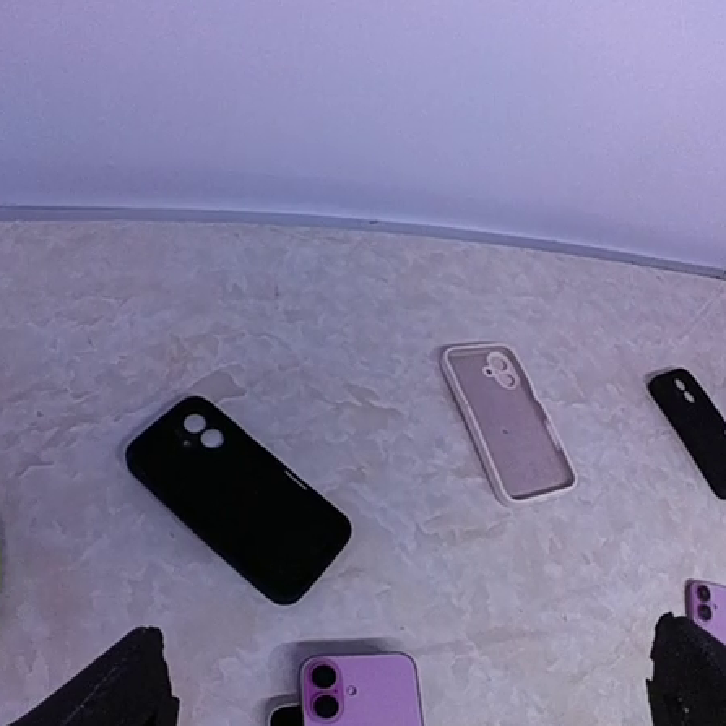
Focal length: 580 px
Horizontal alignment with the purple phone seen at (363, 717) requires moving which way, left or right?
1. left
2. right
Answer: 1
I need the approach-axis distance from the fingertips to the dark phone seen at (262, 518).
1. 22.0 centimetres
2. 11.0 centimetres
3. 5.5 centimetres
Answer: 1
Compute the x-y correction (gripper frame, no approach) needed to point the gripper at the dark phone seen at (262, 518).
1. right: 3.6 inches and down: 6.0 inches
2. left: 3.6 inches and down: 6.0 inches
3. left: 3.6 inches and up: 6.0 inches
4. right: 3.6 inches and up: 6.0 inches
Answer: 2
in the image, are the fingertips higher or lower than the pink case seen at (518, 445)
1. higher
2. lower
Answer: 2
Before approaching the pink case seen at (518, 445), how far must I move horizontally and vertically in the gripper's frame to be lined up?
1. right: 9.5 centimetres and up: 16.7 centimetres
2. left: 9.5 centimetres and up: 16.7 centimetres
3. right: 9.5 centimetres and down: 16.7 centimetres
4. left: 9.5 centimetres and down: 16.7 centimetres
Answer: 3
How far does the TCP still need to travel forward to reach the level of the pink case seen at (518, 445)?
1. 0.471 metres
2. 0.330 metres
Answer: 2
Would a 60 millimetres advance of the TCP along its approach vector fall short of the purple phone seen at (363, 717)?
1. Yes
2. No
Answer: 1
